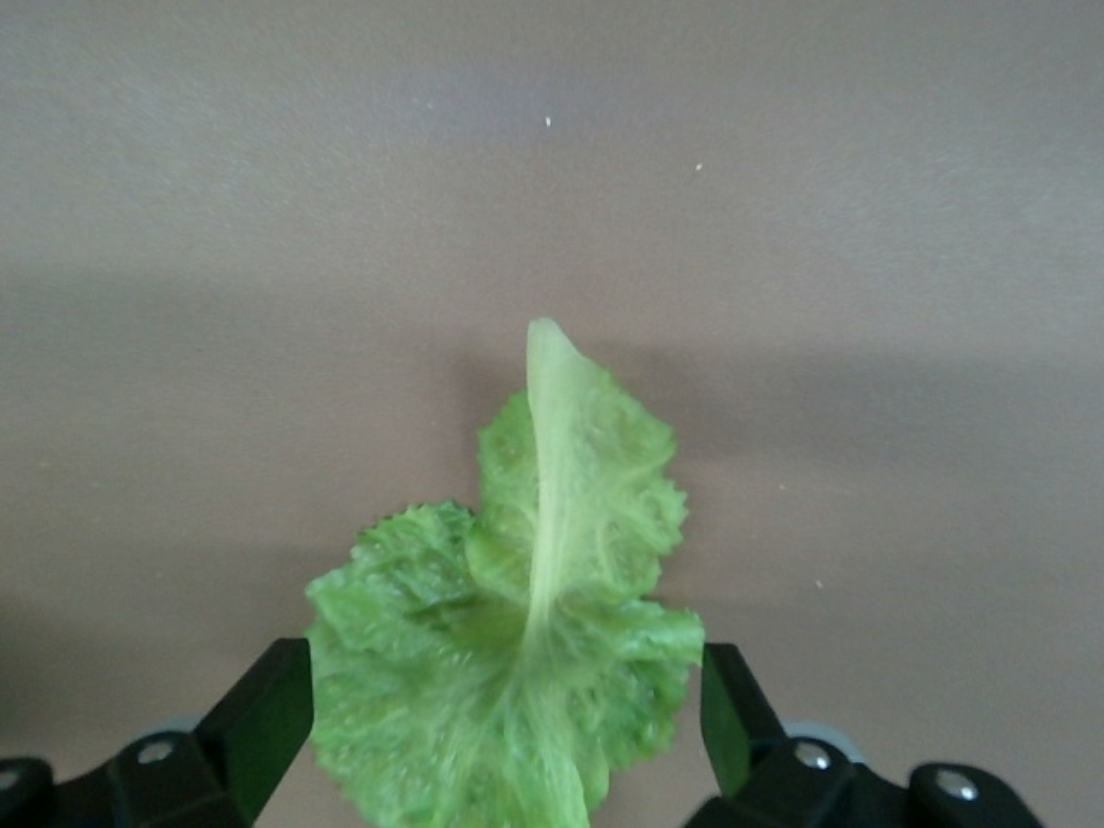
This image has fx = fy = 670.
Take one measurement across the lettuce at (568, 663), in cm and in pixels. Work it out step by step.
Physical span ≈ 10.9 cm
Edge pixels: (396, 516), (666, 746)
Span in the image = √((666 − 396)² + (746 − 516)²) = 355 px
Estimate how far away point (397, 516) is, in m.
0.188
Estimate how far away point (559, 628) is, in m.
0.178
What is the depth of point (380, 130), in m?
0.167
